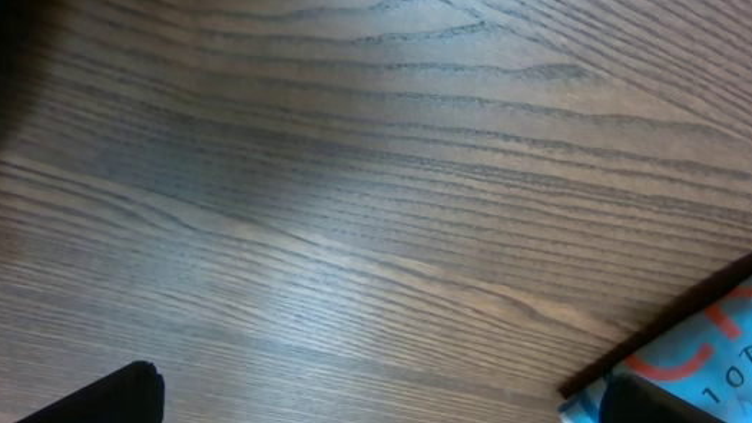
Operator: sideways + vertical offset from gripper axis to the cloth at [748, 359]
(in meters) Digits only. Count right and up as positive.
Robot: 0.203, -0.109
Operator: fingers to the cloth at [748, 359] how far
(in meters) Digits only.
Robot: 0.263
